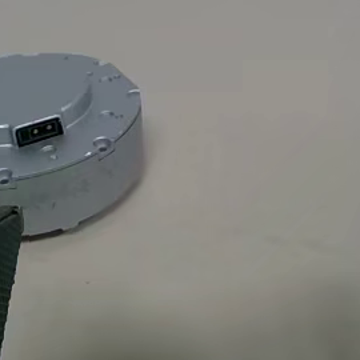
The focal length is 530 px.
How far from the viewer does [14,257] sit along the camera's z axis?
95 millimetres

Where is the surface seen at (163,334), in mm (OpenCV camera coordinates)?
(-5, 43, 147)

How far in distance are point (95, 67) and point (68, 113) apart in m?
0.041

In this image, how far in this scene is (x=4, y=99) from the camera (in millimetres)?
181

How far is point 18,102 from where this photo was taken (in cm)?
17.9

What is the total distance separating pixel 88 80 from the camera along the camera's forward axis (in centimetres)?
19.3

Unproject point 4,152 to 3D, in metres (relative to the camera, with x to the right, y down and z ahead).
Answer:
(-0.059, -0.009, 0.174)

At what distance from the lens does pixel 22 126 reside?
0.554 feet

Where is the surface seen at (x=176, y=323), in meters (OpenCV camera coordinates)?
(-0.001, 0.041, 0.151)

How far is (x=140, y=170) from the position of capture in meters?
0.202

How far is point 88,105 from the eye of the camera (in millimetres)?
191

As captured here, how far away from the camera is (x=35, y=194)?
17.0cm

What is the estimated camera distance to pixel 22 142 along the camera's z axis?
0.572ft
